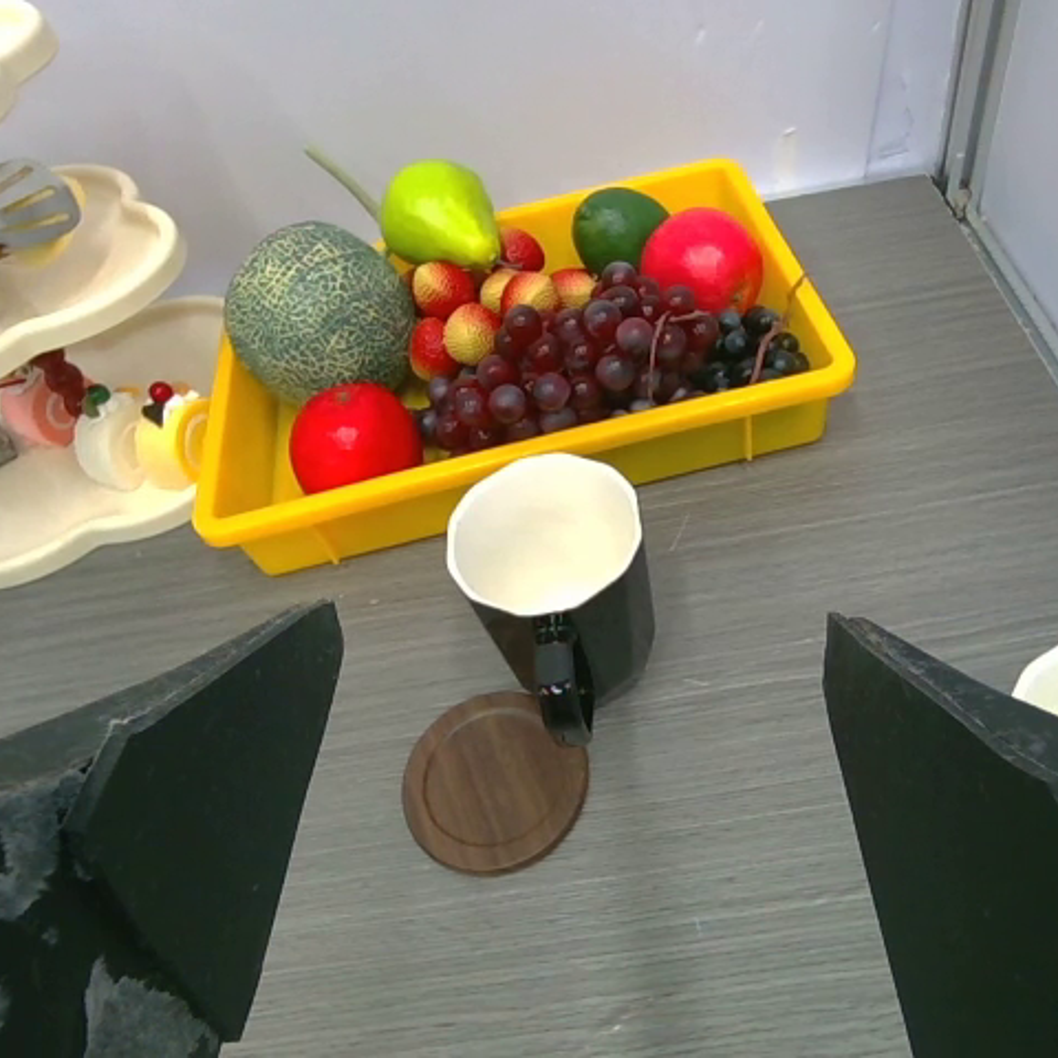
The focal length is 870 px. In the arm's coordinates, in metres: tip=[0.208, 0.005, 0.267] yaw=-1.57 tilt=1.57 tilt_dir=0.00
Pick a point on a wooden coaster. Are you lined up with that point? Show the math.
Wooden coaster: pixel (492, 792)
Going straight down, the gripper lands at: (702, 977)
Offset right in the picture ≈ -0.091 m
Offset up in the picture ≈ 0.080 m
Picture right, in the arm's axes = (cos(yaw), sin(yaw)) = (cos(-1.57), sin(-1.57)) = (0.001, -1.000)
Picture up, in the arm's axes = (-sin(yaw), cos(yaw)) = (1.000, 0.001)
Move = offset right × picture right + offset up × picture up = -0.091 × (0.001, -1.000) + 0.080 × (1.000, 0.001) = (0.080, 0.091) m
New position = tip + move = (0.208, 0.005) + (0.080, 0.091) = (0.288, 0.096) m
Distance to move = √(0.080² + 0.091²) = 0.121 m
Lined up (within 0.02 m)? 0.121 ≥ 0.02, so no
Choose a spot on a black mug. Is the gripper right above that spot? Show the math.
Black mug: pixel (547, 556)
Going straight down, the gripper lands at: (702, 977)
Offset right in the picture ≈ -0.047 m
Offset up in the picture ≈ 0.146 m
Picture right, in the arm's axes = (cos(yaw), sin(yaw)) = (cos(-1.57), sin(-1.57)) = (0.001, -1.000)
Picture up, in the arm's axes = (-sin(yaw), cos(yaw)) = (1.000, 0.001)
Move = offset right × picture right + offset up × picture up = -0.047 × (0.001, -1.000) + 0.146 × (1.000, 0.001) = (0.146, 0.047) m
New position = tip + move = (0.208, 0.005) + (0.146, 0.047) = (0.354, 0.052) m
Distance to move = √(0.146² + 0.047²) = 0.153 m
Lined up (within 0.02 m)? 0.153 ≥ 0.02, so no
